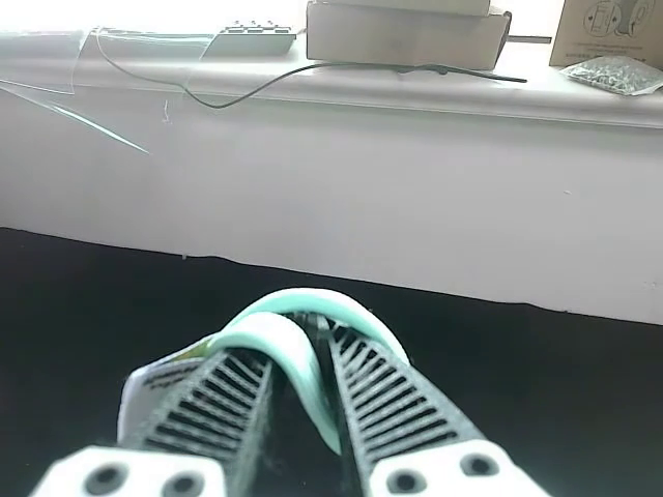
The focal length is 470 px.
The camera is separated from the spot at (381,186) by 51 centimetres.
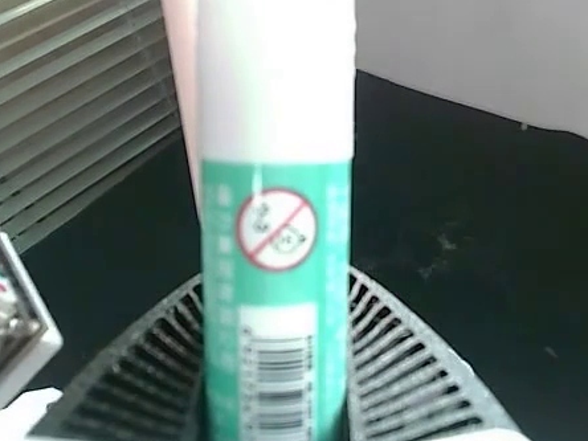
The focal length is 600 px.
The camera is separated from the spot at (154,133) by 74 centimetres.
